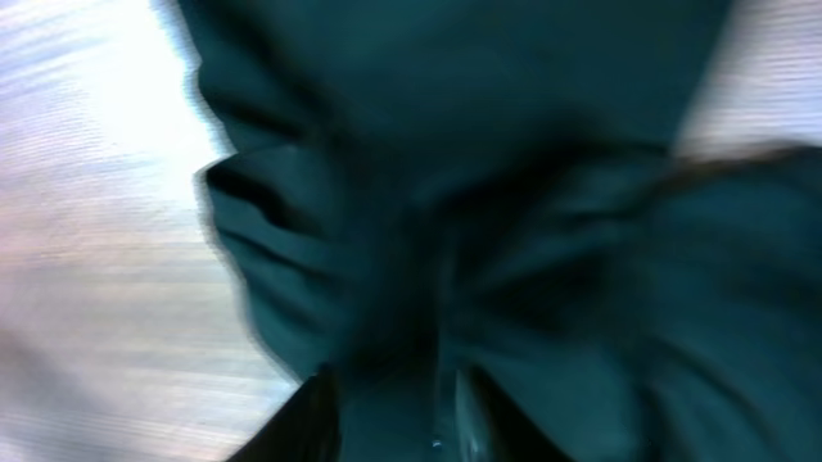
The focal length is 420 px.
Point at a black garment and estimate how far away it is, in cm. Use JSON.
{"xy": [450, 241], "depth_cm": 18.3}
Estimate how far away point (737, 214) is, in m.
0.146
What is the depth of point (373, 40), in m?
0.163
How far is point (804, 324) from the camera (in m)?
0.150
